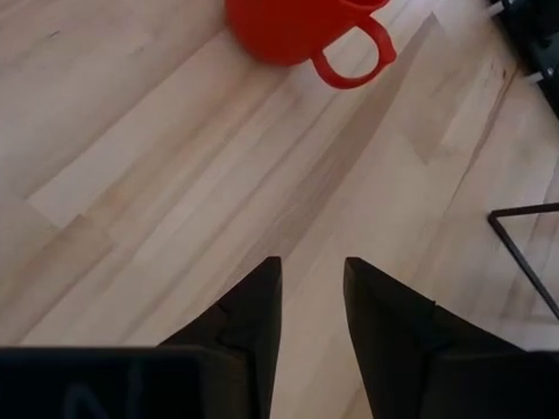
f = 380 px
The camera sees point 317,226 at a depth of 11.6in.
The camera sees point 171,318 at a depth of 9.0in.
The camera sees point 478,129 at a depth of 16.9in.
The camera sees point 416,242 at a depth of 13.8in.
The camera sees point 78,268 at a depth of 8.1in.
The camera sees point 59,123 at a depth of 8.3in.
